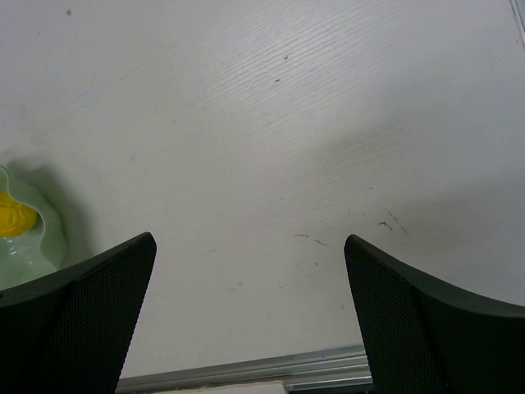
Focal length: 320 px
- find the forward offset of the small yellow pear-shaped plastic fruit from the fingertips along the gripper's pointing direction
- Close to 16.9 cm.
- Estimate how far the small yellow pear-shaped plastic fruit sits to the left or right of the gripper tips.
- 32.1 cm to the left or so.
